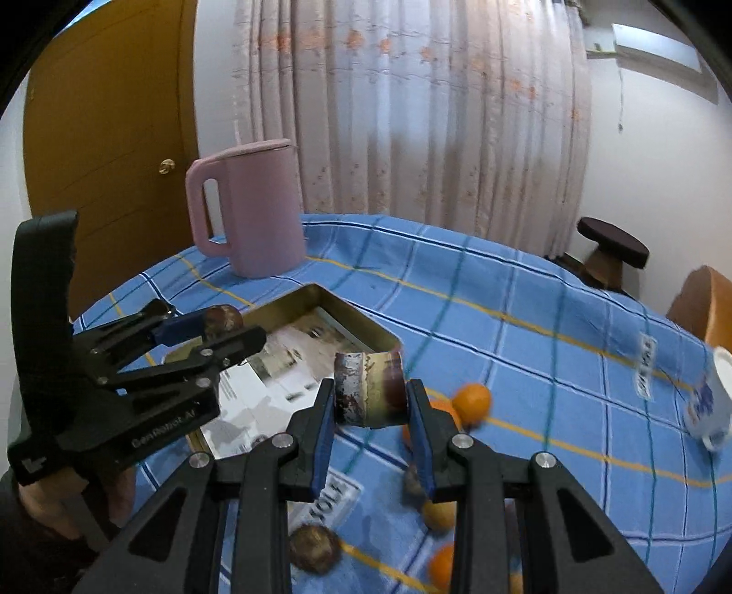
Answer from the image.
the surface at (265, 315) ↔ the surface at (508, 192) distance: 1.625 meters.
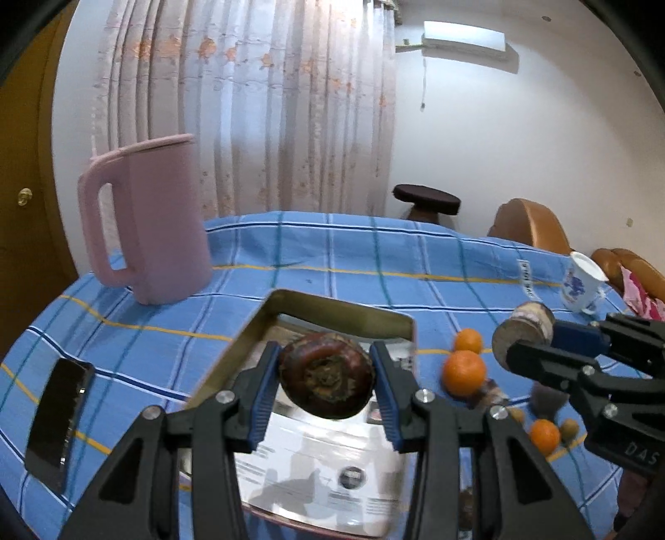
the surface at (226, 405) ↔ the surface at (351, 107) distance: 1.977 meters.
